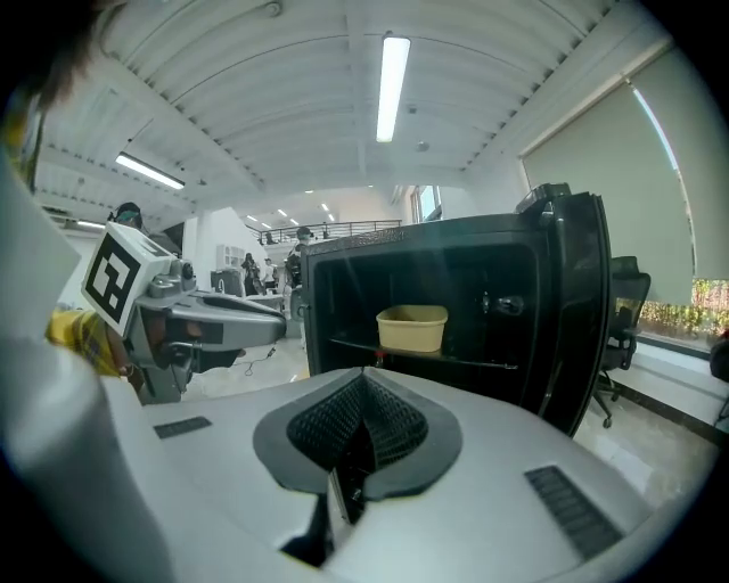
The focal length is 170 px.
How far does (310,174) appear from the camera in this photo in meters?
2.27

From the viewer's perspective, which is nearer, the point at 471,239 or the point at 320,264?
the point at 471,239

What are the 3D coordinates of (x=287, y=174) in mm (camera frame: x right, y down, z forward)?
(-1193, -1694, 2172)

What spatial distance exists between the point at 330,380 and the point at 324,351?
7.67 inches

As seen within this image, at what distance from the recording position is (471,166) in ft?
7.32

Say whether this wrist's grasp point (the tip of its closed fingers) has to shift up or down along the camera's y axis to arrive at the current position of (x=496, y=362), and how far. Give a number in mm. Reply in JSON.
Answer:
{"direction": "down", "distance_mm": 39}

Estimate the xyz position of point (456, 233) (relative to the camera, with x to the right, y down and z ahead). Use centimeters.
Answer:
(7.9, -4.8, 13.9)

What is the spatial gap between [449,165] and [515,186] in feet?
3.60

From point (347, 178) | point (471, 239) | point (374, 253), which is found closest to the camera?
point (471, 239)

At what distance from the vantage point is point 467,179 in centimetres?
241.3

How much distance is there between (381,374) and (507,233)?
0.485 ft

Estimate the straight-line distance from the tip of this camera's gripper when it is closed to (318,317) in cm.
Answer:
17.7

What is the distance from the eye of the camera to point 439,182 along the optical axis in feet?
7.84

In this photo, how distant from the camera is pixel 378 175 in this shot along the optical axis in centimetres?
232.8

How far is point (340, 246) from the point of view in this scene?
219 mm

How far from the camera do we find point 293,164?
6.484ft

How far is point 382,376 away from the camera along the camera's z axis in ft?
0.31

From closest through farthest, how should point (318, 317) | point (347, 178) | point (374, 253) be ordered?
point (374, 253), point (318, 317), point (347, 178)

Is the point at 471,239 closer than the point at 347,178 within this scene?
Yes

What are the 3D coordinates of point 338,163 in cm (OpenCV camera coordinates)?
(-39.6, -173.9, 208.3)

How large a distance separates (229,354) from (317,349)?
14.8 cm

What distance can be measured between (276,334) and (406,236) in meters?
0.16

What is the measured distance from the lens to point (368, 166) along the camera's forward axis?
2.22 meters

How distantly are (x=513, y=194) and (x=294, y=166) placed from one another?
9.798 feet

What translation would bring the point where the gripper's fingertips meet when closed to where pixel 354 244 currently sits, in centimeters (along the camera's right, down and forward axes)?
(-0.8, -10.6, 9.7)

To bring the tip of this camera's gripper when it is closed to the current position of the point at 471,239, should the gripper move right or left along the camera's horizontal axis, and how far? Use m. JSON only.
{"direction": "right", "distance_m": 0.097}

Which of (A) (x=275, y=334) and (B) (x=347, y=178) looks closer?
(A) (x=275, y=334)
